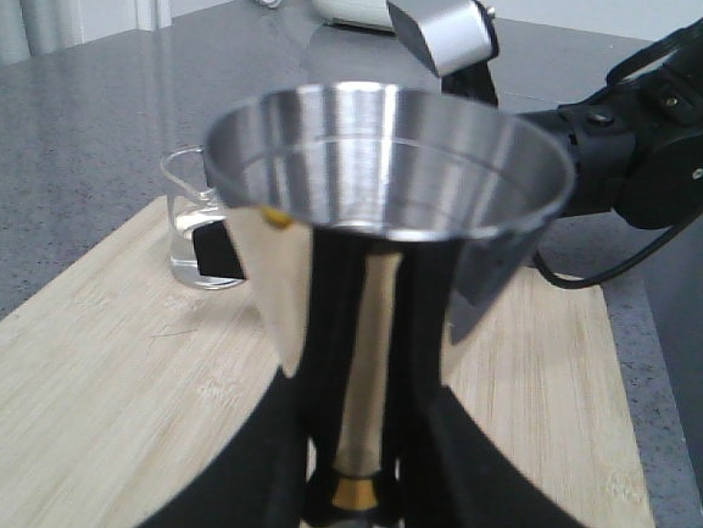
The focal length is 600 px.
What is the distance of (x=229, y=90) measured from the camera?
0.65 meters

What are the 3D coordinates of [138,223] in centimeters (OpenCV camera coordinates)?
(-12.8, -2.4, 36.3)

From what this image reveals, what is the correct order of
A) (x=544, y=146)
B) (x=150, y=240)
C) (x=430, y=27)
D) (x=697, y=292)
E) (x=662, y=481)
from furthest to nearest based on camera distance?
(x=697, y=292) → (x=150, y=240) → (x=662, y=481) → (x=430, y=27) → (x=544, y=146)

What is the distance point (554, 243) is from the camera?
433 mm

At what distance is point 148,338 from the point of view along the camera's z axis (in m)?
0.28

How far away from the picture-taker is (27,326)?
0.906 feet

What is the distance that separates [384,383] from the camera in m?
0.08

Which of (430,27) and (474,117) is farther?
(430,27)

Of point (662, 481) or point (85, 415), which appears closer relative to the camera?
point (85, 415)

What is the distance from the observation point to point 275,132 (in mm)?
102

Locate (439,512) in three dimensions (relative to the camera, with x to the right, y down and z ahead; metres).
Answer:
(0.010, 0.028, 0.070)

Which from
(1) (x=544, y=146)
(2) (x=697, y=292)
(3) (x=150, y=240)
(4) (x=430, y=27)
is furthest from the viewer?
(2) (x=697, y=292)

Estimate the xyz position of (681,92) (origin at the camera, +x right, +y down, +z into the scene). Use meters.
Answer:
(0.155, -0.081, 0.280)

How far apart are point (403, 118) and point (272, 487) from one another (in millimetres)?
71

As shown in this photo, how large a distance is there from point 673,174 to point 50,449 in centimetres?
29.1

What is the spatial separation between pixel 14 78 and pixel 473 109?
64.0 centimetres

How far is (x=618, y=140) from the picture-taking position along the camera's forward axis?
28.4 centimetres

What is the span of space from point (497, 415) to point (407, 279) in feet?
0.69

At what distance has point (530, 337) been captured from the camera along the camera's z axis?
0.30 m

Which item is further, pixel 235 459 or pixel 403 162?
pixel 403 162

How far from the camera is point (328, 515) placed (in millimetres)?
70

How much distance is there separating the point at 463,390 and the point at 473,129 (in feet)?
0.58

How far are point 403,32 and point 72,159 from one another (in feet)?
1.04
